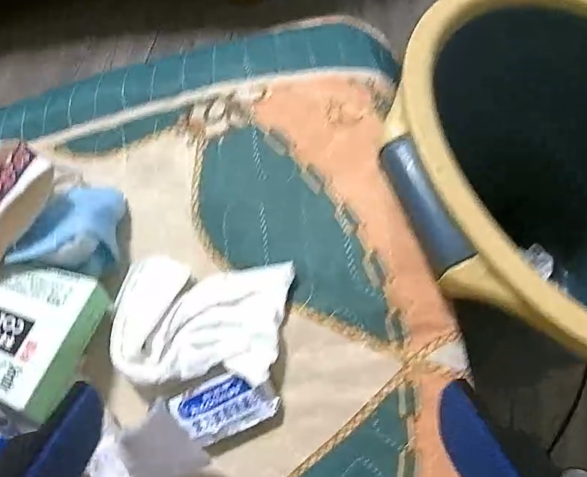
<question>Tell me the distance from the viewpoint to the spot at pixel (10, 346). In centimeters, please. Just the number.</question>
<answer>17.2</answer>
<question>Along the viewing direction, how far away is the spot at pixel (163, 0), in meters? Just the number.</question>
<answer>0.673</answer>
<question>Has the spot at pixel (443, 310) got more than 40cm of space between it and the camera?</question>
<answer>no</answer>
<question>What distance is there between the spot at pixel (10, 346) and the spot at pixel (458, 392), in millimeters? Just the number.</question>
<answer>180</answer>
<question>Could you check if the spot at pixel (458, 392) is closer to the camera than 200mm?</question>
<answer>yes</answer>
